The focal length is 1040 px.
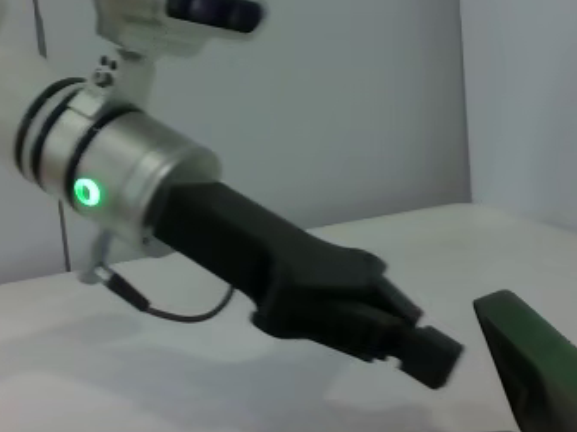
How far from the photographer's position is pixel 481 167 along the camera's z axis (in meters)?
0.979

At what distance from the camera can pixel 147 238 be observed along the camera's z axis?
0.479 metres

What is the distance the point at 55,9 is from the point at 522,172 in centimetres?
42.2

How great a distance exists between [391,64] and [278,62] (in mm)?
117

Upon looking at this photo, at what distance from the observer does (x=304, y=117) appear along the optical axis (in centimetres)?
94.4

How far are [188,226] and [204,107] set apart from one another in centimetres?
44.7

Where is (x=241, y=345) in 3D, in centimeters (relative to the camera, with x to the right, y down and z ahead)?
(-3.0, 8.2, 67.2)

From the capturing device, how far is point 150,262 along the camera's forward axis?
874 millimetres

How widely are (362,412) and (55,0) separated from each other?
17.34 inches

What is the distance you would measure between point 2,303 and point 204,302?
157 mm

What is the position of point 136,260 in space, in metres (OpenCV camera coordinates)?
(-0.128, 0.038, 0.883)

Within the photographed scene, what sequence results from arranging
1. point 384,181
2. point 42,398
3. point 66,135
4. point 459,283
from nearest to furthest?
point 66,135
point 42,398
point 459,283
point 384,181

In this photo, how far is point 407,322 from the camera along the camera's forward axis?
453 millimetres

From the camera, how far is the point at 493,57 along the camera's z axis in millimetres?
926

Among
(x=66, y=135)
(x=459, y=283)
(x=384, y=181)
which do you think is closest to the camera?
(x=66, y=135)

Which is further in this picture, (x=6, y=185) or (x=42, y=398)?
(x=6, y=185)

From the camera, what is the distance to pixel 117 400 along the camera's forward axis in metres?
0.600

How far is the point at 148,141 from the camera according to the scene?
47.7 centimetres

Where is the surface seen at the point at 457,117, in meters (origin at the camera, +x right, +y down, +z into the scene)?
(0.164, -0.095, 1.014)

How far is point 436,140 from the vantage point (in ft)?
3.316

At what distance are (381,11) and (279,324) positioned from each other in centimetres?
56.7

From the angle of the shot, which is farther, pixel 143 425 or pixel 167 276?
pixel 167 276

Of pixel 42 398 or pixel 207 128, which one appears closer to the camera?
pixel 42 398
